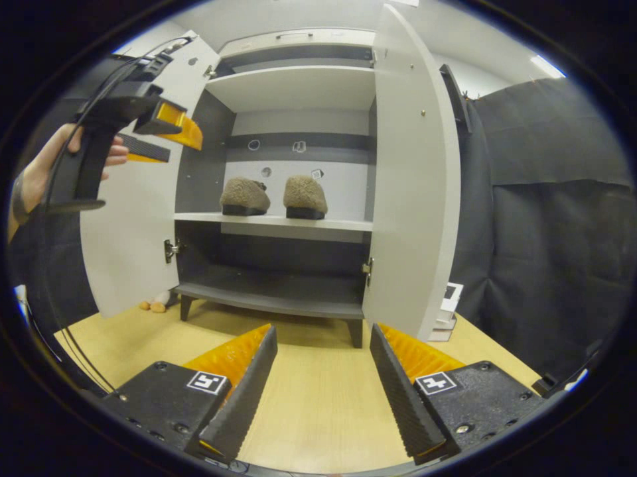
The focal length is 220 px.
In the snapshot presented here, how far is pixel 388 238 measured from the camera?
0.276 meters

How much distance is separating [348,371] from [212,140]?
0.774m

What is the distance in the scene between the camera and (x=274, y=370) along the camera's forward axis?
1.074ft

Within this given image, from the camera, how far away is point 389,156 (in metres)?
0.285

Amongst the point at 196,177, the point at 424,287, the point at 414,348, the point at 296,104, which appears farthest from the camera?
the point at 296,104

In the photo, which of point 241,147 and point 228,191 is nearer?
point 228,191

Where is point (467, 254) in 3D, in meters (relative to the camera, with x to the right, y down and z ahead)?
(0.754, 0.085, 0.887)

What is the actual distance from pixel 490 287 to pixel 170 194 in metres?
1.422

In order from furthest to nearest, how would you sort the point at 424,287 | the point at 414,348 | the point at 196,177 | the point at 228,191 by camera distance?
1. the point at 196,177
2. the point at 228,191
3. the point at 424,287
4. the point at 414,348

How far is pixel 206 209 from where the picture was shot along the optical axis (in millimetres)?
584

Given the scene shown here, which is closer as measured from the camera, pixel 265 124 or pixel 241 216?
pixel 241 216

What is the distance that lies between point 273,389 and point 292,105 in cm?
87.5

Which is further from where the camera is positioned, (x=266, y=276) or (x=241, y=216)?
(x=266, y=276)

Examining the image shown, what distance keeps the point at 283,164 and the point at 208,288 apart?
477 millimetres

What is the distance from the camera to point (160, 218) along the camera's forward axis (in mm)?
375

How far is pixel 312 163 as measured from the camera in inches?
25.10

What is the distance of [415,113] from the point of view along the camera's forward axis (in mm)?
176

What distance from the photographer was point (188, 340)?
370mm

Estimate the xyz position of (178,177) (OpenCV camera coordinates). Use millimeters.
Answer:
(-347, -174, 423)

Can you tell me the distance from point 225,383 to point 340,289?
0.452m

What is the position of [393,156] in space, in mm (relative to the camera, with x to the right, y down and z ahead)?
(104, -131, 264)

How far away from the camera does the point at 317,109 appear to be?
60.9cm

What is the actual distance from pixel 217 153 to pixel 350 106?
1.543ft
